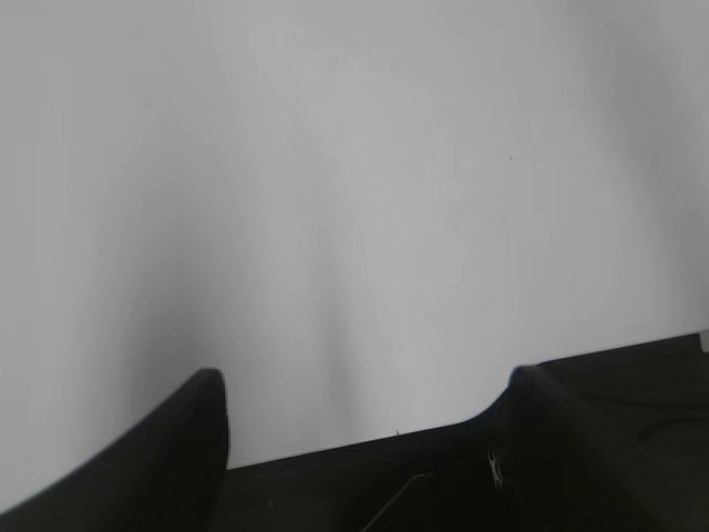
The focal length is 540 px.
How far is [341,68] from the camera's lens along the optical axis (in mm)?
340

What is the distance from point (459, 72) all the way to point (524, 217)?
0.334 feet

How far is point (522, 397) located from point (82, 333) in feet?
0.829

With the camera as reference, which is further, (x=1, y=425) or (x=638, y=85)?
(x=638, y=85)

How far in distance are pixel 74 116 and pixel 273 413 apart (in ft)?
0.697

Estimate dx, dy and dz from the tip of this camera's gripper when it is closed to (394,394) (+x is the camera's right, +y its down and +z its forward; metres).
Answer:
(0.018, 0.039, 0.156)

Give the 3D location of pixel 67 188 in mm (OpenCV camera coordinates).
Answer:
(-164, -34, 314)

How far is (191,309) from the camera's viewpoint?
11.50 inches

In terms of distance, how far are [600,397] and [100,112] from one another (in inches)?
12.72

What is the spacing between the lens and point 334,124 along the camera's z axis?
327 millimetres

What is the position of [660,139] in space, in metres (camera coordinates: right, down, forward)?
(0.178, -0.063, 0.320)

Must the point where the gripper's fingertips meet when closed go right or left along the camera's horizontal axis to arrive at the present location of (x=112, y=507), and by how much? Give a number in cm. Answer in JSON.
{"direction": "left", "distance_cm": 3.4}

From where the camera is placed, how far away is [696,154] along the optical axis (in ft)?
1.038

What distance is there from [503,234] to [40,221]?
0.259 metres

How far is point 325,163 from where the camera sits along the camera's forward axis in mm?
318

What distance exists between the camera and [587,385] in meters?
0.280

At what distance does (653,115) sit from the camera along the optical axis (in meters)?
0.325

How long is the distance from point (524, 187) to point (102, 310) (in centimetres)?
24.2

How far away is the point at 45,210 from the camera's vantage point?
31.0 centimetres

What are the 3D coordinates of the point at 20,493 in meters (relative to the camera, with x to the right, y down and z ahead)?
(-0.162, 0.119, 0.265)

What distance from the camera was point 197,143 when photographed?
323 mm

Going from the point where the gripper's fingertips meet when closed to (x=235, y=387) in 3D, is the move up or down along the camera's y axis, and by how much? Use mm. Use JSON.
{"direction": "down", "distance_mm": 36}

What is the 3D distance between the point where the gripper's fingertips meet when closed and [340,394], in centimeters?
16.1
